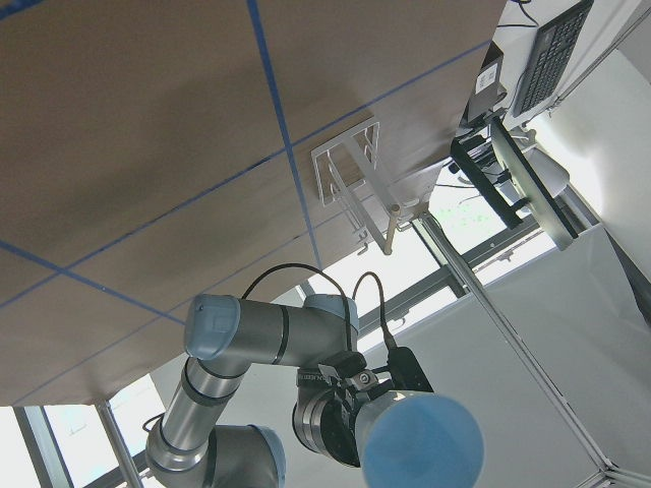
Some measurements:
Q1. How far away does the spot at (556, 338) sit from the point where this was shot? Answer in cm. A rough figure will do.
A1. 272 cm

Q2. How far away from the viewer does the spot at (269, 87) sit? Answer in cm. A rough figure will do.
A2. 61 cm

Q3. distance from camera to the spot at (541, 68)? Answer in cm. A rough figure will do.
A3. 128 cm

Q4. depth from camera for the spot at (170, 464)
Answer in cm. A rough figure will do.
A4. 74 cm

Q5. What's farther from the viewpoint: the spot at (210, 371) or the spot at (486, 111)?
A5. The spot at (486, 111)

